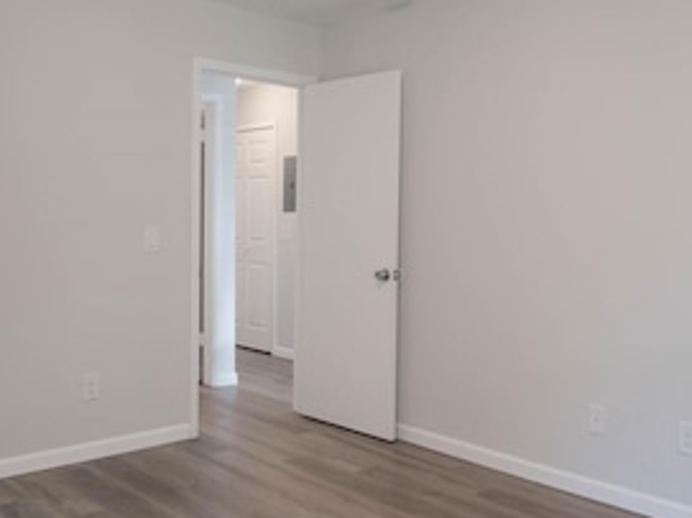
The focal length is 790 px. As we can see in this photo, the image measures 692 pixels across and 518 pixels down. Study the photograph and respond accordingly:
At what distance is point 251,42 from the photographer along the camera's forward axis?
4.55 meters

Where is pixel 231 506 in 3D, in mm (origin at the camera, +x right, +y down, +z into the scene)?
(-487, 1049, 3396)

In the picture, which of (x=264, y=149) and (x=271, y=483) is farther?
(x=264, y=149)

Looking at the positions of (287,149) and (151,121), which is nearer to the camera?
(151,121)

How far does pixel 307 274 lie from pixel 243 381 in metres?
1.44

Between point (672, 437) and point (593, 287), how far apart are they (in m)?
0.70

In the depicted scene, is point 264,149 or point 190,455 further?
point 264,149

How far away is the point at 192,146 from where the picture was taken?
4.29 meters

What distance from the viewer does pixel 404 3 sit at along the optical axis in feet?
14.2

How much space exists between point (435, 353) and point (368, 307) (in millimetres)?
481

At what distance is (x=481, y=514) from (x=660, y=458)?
2.55 feet

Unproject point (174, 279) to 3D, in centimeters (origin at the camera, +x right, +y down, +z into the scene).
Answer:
(-92, 11, 428)

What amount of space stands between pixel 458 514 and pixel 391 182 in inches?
71.8

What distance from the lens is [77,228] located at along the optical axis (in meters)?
3.91

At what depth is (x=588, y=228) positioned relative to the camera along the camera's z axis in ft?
11.5

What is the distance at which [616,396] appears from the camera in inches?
135

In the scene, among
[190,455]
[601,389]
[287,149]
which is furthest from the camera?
[287,149]

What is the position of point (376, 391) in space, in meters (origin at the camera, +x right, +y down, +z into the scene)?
(0.17, 0.74, 4.47)

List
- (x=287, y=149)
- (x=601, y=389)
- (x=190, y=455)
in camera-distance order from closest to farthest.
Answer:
(x=601, y=389)
(x=190, y=455)
(x=287, y=149)

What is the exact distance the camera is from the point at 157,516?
3279 mm

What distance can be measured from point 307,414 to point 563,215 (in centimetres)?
213

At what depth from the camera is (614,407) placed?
3.44 m

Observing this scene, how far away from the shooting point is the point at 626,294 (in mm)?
3381
